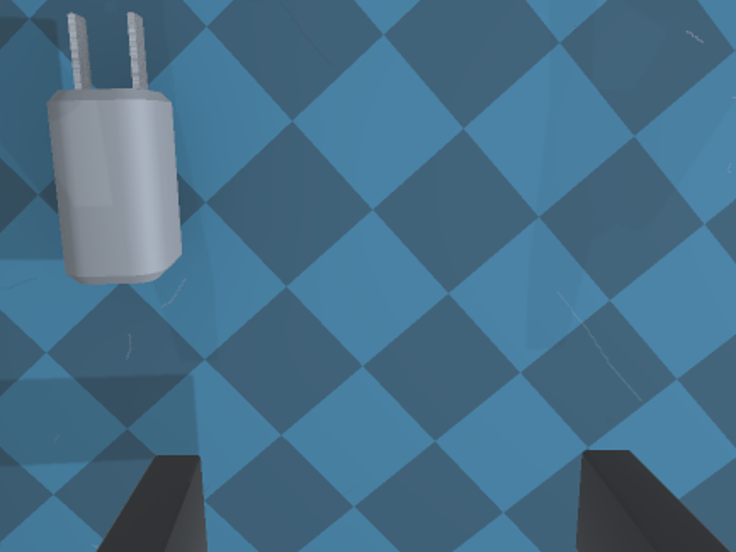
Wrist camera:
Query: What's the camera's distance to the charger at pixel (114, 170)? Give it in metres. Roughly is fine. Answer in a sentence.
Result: Along the camera's viewing axis, the charger at pixel (114, 170) is 0.12 metres out.
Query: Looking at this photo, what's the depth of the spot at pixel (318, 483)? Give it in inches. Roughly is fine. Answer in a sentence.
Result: The spot at pixel (318, 483) lies at roughly 7 inches from the camera.
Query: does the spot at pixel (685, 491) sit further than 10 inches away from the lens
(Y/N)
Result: N.
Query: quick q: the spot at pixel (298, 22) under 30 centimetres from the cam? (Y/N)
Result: Y.
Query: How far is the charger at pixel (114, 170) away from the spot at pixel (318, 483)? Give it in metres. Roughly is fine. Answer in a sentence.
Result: The segment joining the charger at pixel (114, 170) and the spot at pixel (318, 483) has a length of 0.10 metres.
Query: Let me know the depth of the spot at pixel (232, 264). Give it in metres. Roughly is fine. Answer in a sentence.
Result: The distance from the camera to the spot at pixel (232, 264) is 0.15 metres.
